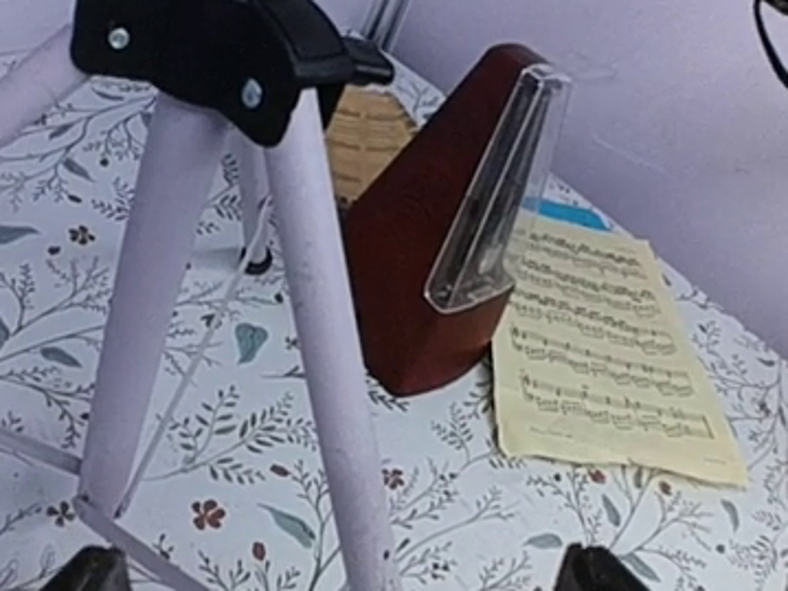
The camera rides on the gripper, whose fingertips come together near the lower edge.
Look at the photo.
**Question:** How far does the arm still need to advance before the fingertips are even with the dark brown metronome?
**Answer:** Looks like 0.296 metres.

**Question:** Checking alignment with the dark brown metronome: does the arm go left or right?
**Answer:** Pretty sure it's right.

